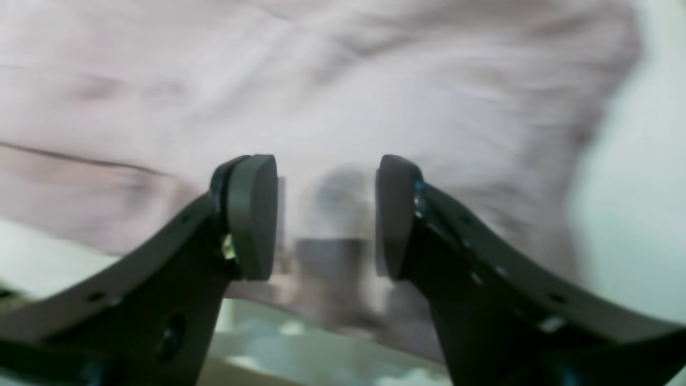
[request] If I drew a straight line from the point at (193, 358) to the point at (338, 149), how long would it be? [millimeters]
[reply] 99
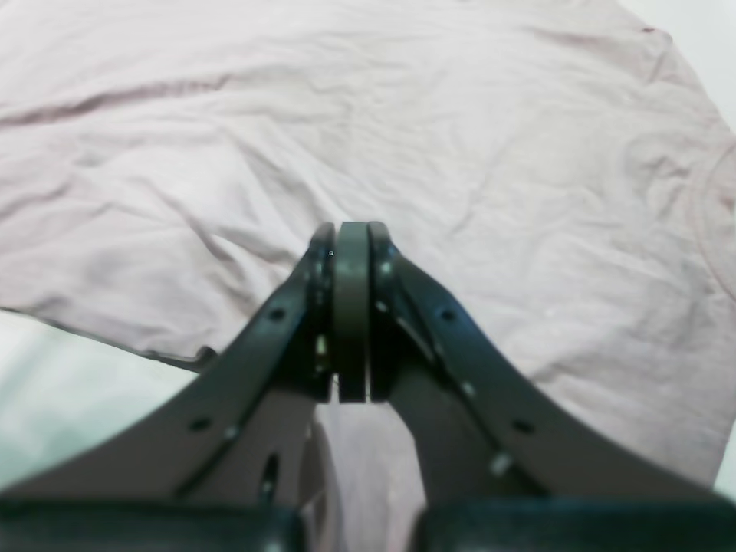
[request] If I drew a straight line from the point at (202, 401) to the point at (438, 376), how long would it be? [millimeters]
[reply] 38
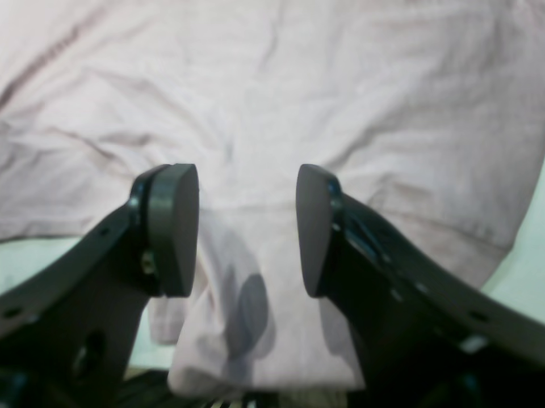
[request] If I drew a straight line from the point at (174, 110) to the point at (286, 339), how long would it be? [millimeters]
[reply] 176
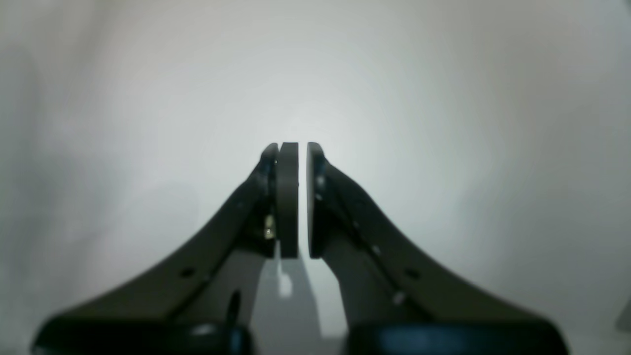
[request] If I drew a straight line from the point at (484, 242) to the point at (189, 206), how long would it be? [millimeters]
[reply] 237
